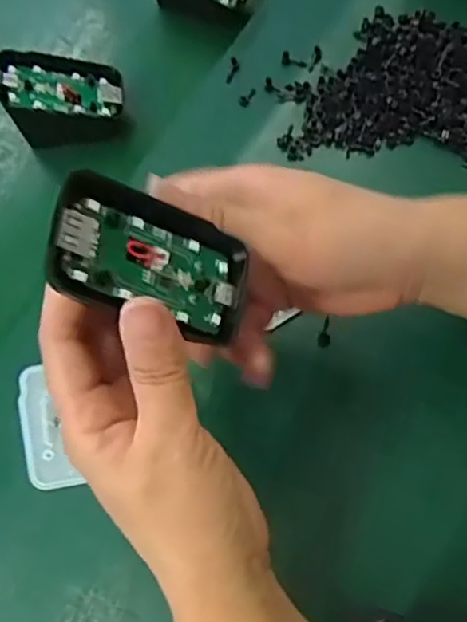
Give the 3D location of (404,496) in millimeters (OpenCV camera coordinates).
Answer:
(95, 103, 307)

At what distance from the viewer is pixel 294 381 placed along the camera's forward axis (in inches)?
13.11

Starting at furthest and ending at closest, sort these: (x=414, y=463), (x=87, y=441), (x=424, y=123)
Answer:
(x=424, y=123), (x=414, y=463), (x=87, y=441)

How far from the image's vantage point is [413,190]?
39.8 cm

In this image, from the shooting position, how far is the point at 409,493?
30.6 cm

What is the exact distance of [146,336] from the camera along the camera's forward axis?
0.204 metres

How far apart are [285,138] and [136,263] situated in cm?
21.5

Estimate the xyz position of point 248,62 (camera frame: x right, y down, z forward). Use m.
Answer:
(0.014, -0.157, 0.431)

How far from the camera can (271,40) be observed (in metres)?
0.432

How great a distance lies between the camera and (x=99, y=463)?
0.210 meters

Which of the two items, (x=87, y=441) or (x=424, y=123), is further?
(x=424, y=123)

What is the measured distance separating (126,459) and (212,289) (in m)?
0.073

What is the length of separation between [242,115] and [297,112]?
0.036m

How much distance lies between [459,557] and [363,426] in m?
0.089

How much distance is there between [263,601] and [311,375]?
14.6 cm

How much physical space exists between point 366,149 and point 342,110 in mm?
29

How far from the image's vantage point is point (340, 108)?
41.0cm

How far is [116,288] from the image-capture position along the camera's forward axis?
0.215 metres

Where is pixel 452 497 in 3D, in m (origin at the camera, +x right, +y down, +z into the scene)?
(0.120, 0.102, 0.299)

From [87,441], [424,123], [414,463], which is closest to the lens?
[87,441]

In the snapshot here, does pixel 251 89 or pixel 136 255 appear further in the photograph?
pixel 251 89

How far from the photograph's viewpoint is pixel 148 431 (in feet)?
0.675

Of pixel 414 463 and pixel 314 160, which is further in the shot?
pixel 314 160
